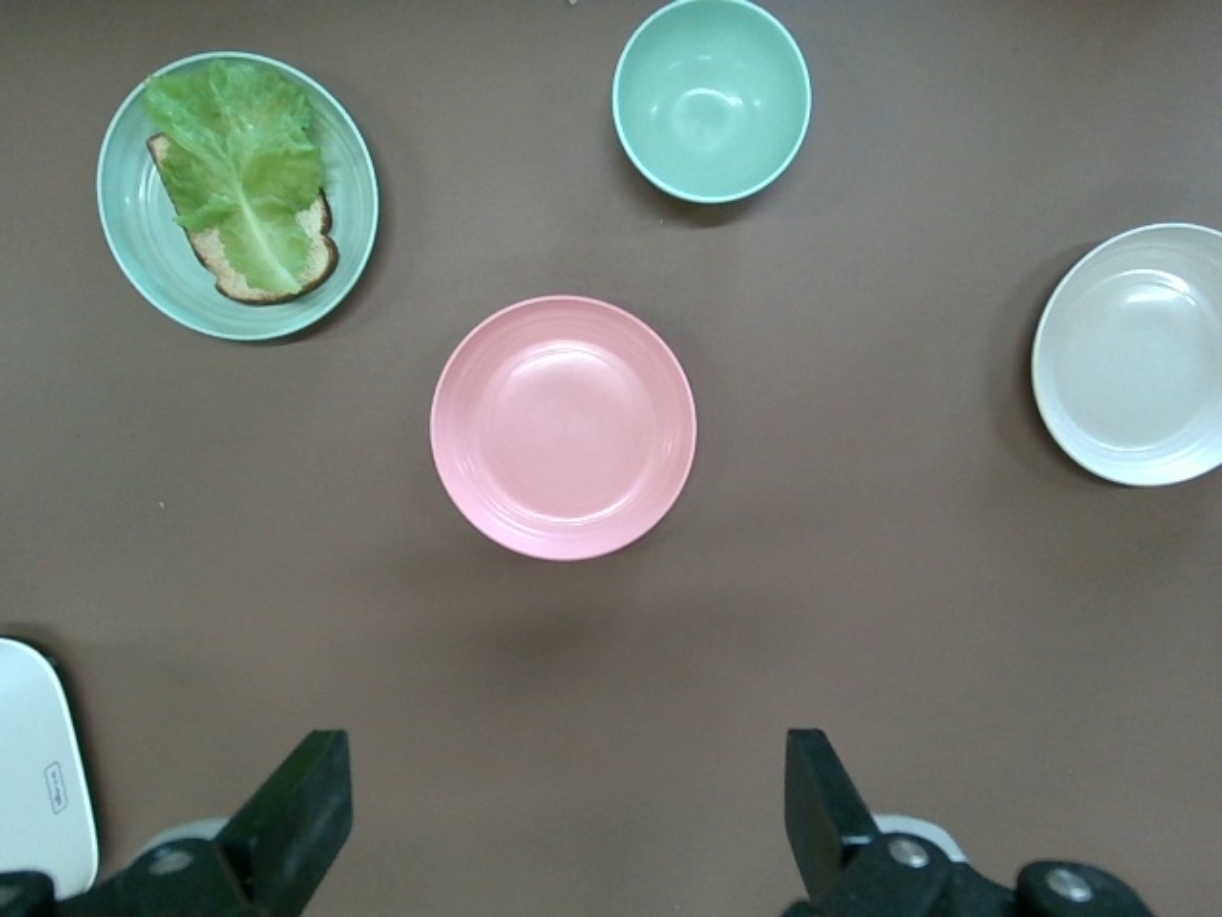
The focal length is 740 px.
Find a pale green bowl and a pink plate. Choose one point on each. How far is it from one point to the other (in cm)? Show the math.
Pale green bowl: at (711, 94), depth: about 53.6 cm
Pink plate: at (562, 402), depth: about 57.2 cm
Offset in the image plane: about 24.7 cm
Depth offset = 57.2 - 53.6 = 3.6 cm
Total distance = sqrt(offset in the image plane^2 + depth offset^2) = sqrt(24.7^2 + 3.6^2) = 25.0 cm
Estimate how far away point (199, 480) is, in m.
0.576
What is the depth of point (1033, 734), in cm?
61.4
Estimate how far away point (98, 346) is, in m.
0.562
